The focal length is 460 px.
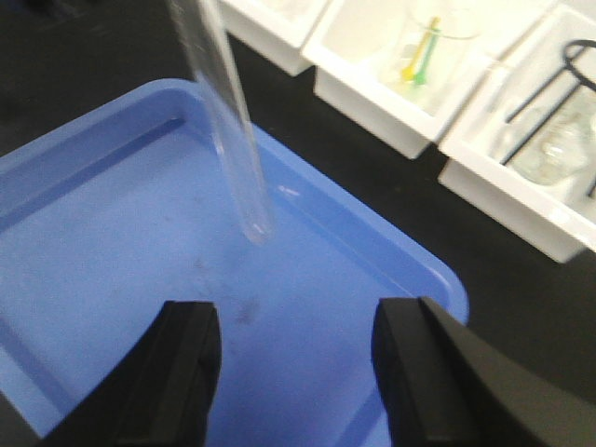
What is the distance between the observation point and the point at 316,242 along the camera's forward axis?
15.58 inches

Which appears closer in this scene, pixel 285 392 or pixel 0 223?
pixel 285 392

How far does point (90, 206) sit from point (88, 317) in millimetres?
100

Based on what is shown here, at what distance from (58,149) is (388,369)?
1.151 ft

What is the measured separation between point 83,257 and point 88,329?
0.060 meters

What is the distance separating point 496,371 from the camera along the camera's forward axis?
7.9 centimetres

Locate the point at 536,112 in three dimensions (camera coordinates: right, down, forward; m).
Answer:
(0.240, -0.099, 0.464)

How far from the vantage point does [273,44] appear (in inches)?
19.56

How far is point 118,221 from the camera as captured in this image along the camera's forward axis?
14.76 inches

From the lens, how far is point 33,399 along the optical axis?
10.18 inches

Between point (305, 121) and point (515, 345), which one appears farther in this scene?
point (305, 121)

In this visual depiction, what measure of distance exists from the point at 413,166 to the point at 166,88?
0.257 meters

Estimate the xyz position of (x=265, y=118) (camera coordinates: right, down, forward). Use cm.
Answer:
(-3.3, -9.7, 48.3)

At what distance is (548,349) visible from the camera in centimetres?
38.8

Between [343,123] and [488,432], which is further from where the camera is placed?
[343,123]

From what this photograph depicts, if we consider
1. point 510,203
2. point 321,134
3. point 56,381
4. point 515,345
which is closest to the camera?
point 56,381

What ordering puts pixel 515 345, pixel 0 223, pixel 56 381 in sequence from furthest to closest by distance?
pixel 515 345
pixel 0 223
pixel 56 381

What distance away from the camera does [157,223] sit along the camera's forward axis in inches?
15.03

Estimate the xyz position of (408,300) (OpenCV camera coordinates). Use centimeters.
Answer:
(2.7, 2.2, 11.3)

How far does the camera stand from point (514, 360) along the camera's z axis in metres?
0.376

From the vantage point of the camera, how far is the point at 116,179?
0.400 meters

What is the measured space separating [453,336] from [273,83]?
46.0 cm

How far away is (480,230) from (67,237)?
0.366 meters
